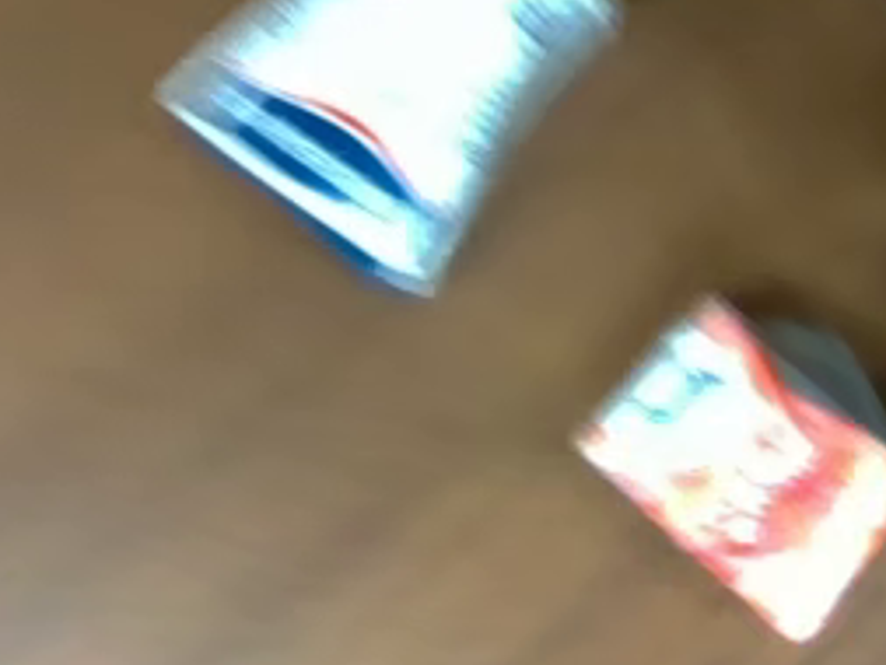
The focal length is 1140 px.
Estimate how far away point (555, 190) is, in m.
0.354
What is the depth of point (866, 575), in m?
0.310
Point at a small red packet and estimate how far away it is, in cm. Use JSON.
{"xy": [747, 460], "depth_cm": 29.7}
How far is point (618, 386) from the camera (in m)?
0.333
